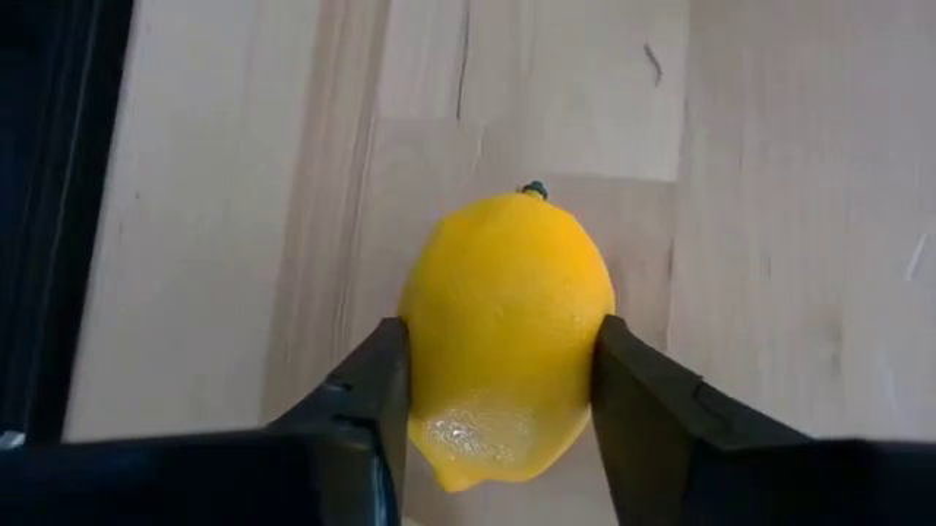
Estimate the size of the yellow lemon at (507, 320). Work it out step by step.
Actual span ≈ 6.3 cm
Opposite edges: (498, 196), (520, 480)
Span in pixels = √((520 - 498)² + (480 - 196)²) = 285 px
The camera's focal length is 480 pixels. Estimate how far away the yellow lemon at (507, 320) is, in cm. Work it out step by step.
Depth = focal length × actual span / span in pixels = 480 × 6.3 / 285 = 10.6 cm
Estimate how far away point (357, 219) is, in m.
0.147
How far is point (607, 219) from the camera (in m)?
0.137
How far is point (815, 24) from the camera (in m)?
0.135
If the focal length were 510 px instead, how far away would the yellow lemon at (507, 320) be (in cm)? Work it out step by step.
Depth = focal length × actual span / span in pixels = 510 × 6.3 / 285 = 11.3 cm
